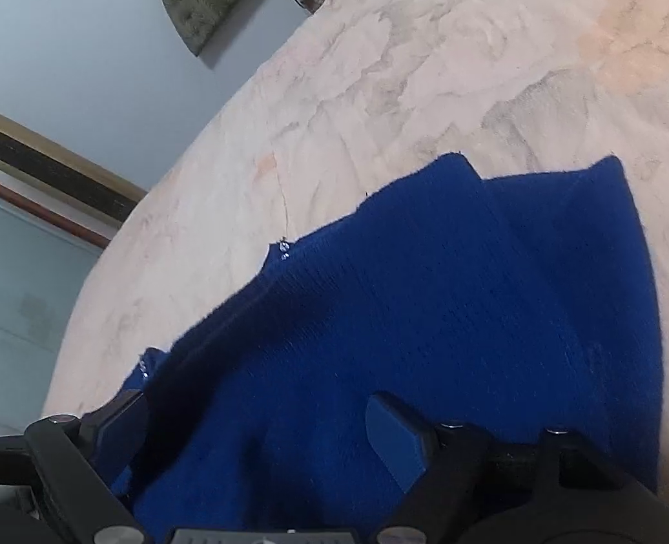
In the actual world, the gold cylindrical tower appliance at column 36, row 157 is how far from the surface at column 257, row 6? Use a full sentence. Going straight from the gold cylindrical tower appliance at column 36, row 157 to the surface at column 257, row 6 covers 71.0cm.
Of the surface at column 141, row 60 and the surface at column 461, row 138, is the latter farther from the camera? Nope.
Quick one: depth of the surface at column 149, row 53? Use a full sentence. From the viewpoint of this photo, the surface at column 149, row 53 is 116.4cm away.
